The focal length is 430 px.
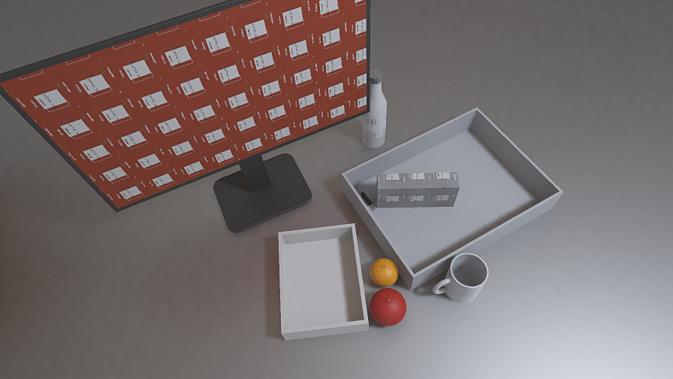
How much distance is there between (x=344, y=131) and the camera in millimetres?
1197

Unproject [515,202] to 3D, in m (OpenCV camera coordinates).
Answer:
(0.429, 0.032, 1.043)

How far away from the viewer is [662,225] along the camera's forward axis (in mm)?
991

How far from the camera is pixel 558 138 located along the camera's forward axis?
3.743ft

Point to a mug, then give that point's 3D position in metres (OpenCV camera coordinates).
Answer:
(466, 274), at (0.285, 0.187, 0.952)

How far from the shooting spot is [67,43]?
1479mm

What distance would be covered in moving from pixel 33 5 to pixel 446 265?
1.737 meters

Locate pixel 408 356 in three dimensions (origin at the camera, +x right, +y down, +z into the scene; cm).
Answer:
(14.4, 33.5, 87.2)

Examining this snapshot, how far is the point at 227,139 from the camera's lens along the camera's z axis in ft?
2.962

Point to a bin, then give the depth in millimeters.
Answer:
(321,283), 963 millimeters

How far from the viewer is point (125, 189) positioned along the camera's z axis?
888 mm

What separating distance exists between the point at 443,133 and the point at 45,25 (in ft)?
4.720

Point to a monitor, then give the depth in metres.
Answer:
(203, 101), 0.801 metres

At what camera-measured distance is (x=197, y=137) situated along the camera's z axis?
0.863 meters

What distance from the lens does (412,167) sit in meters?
1.116

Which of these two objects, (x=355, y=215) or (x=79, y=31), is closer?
(x=355, y=215)

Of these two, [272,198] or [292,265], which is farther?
[272,198]

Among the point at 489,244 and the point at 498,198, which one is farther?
the point at 498,198

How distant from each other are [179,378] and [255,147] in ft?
1.639

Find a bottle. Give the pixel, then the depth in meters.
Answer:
(375,113), 1.049 meters

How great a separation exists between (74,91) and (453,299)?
31.54 inches
